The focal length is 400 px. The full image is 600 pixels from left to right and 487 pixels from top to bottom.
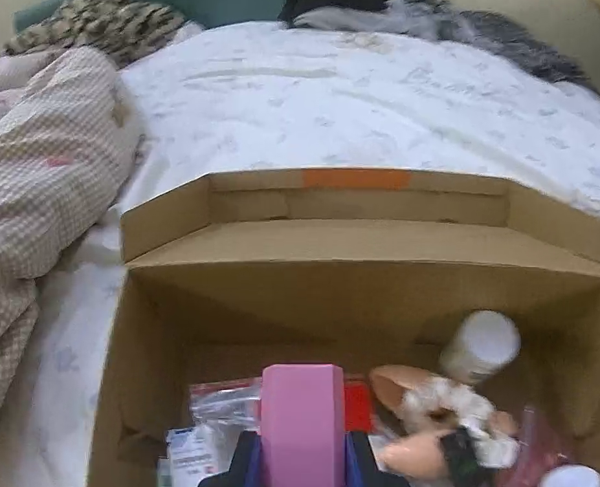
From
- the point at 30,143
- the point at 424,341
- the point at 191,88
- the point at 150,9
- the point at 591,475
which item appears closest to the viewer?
the point at 591,475

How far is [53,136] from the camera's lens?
33.2cm

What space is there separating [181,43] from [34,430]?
0.794m

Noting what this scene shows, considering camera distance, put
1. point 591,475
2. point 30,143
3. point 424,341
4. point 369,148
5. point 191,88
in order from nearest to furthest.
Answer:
point 591,475 < point 424,341 < point 30,143 < point 369,148 < point 191,88

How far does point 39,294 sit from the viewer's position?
32.8 centimetres

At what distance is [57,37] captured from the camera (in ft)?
2.275

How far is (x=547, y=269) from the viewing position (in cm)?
18.3

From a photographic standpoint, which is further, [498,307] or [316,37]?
[316,37]

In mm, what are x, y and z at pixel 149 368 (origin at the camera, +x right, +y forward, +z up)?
(-89, 215, -71)

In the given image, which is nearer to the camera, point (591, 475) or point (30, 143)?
point (591, 475)

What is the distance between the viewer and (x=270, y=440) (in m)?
0.107

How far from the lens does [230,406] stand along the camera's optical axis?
19.1 centimetres

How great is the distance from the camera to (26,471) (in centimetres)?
22.0

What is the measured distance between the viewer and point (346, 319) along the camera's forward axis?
0.766ft

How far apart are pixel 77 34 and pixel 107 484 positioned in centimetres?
89.8

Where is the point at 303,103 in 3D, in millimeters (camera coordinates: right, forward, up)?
(4, 527, 195)

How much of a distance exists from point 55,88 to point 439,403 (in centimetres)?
47.8

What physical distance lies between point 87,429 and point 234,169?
0.977 ft

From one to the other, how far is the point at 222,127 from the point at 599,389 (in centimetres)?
48.0

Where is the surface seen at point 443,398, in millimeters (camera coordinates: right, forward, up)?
(79, 196, -82)

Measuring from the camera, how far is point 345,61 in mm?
619

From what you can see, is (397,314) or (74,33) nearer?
(397,314)

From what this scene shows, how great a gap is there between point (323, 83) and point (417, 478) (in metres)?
0.536
